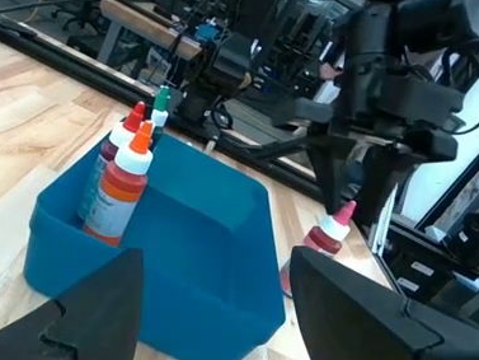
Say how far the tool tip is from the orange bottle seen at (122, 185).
0.221 m
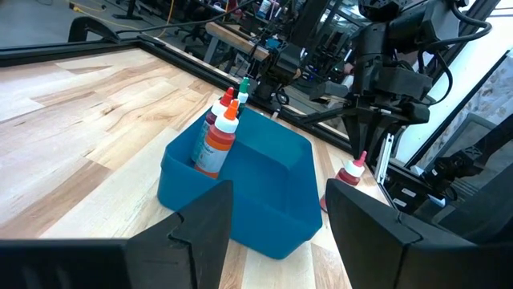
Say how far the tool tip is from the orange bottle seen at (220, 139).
0.222 m
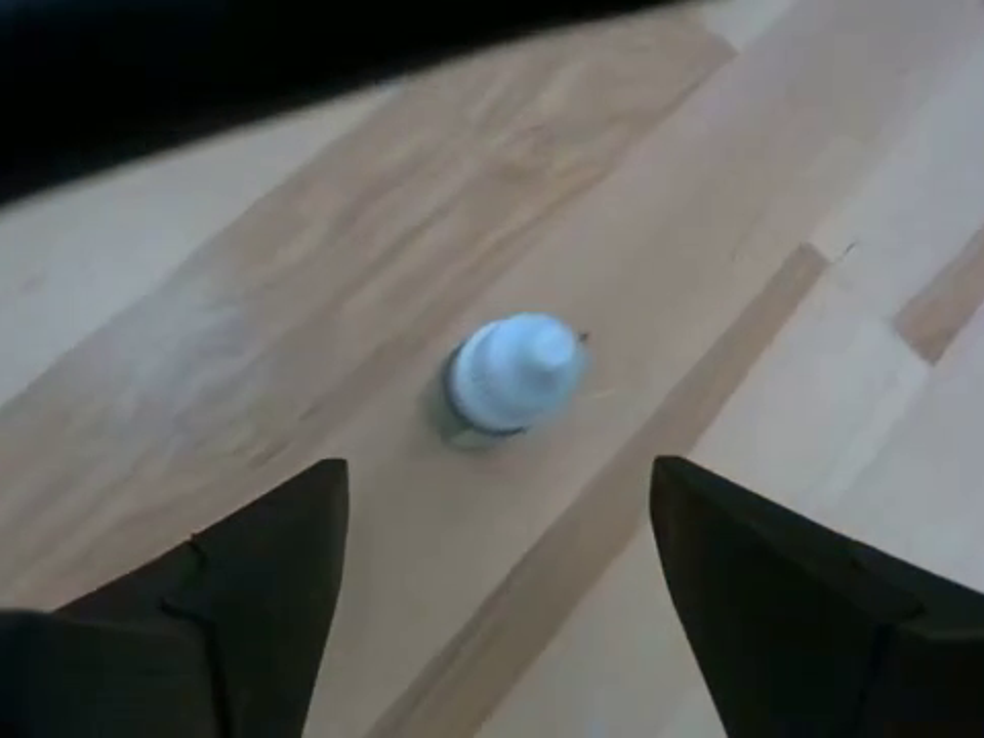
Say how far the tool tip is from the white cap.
0.025 m
